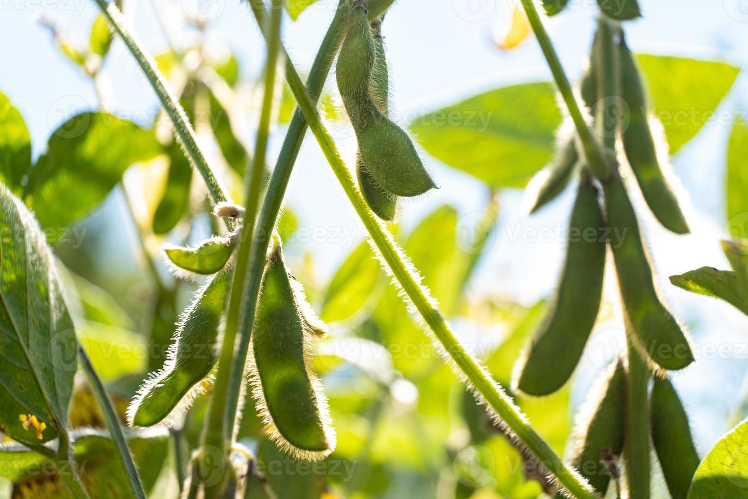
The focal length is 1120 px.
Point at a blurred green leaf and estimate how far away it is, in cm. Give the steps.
Pixel: (495, 134)
Edges: (420, 143), (559, 123)
Size in the image = √((559 − 420)² + (143 − 123)²) = 140 px
Real size ≈ 4.3 cm
Depth = focal length × real size ÷ size in the image = 1120 × 4.3 ÷ 140 = 34.4 cm
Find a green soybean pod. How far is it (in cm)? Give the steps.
Pixel: (569, 301)
Edges: (542, 393), (596, 190)
Size in the image = √((596 − 542)² + (393 − 190)²) = 210 px
Real size ≈ 4.6 cm
Depth = focal length × real size ÷ size in the image = 1120 × 4.6 ÷ 210 = 24.5 cm
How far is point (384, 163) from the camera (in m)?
0.21
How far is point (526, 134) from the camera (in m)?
0.34
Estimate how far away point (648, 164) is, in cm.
25.6
